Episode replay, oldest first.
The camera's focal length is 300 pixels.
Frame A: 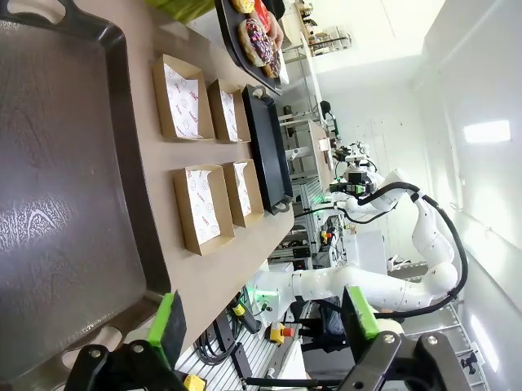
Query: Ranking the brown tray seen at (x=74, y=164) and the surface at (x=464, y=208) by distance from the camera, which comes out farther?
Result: surface at (x=464, y=208)
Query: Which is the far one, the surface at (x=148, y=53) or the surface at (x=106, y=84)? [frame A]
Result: surface at (x=148, y=53)
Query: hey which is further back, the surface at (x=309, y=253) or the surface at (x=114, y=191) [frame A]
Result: surface at (x=309, y=253)
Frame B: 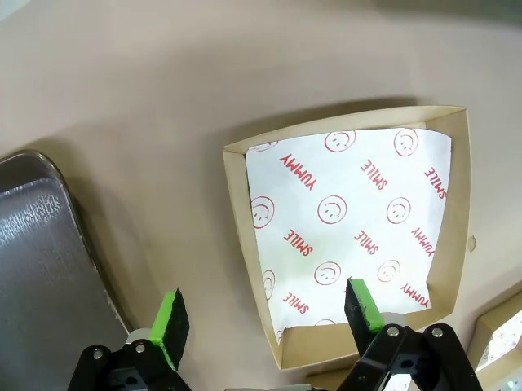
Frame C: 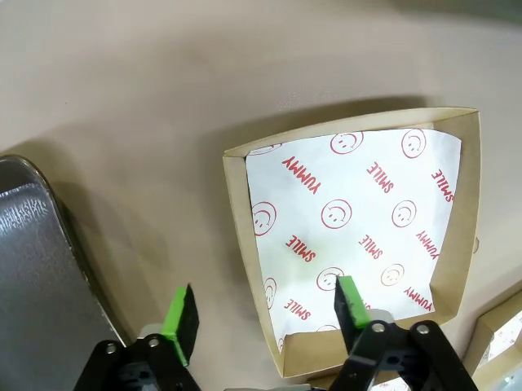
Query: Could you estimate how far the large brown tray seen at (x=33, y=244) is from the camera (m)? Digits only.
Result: 0.15
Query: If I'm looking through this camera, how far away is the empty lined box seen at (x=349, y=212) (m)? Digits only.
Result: 0.16
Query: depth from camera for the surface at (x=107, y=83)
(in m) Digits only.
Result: 0.13
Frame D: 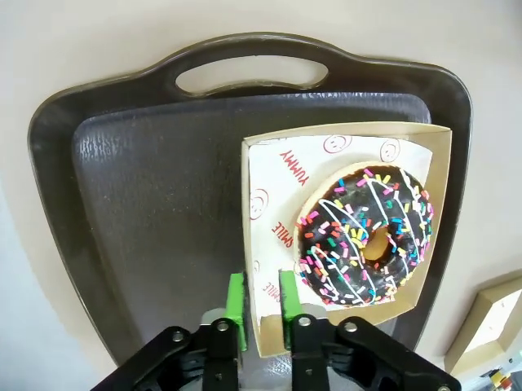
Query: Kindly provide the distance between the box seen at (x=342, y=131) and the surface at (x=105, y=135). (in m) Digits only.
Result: 0.15
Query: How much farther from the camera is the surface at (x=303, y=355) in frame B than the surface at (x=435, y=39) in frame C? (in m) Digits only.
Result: 0.04
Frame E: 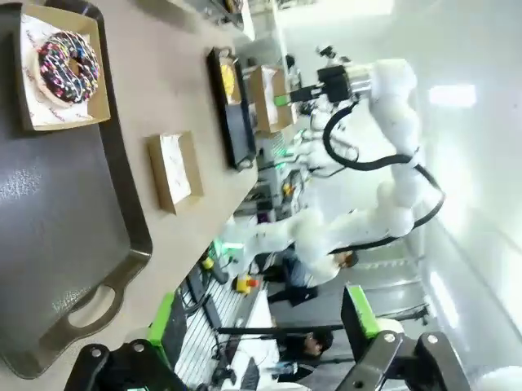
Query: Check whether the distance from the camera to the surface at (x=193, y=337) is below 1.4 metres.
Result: Yep
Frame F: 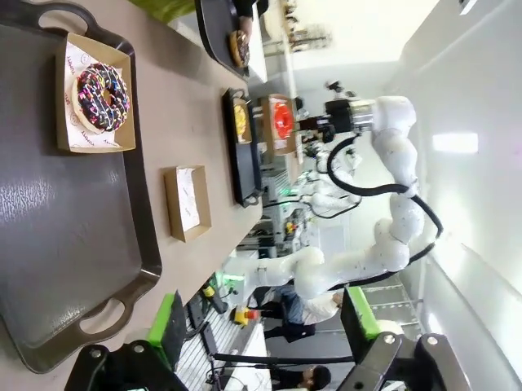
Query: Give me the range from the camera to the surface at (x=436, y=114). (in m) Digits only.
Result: 3.15
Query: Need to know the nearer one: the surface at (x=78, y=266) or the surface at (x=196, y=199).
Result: surface at (x=78, y=266)
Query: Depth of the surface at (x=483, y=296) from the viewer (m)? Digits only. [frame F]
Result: 2.28
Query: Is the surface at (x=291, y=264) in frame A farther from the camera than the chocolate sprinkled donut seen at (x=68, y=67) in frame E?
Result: Yep
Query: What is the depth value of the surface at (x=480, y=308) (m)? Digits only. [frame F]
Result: 2.30
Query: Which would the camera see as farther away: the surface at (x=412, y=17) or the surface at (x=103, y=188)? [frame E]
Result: surface at (x=412, y=17)
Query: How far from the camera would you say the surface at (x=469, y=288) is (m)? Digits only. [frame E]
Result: 2.65
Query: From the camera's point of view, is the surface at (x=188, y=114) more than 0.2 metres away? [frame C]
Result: Nope
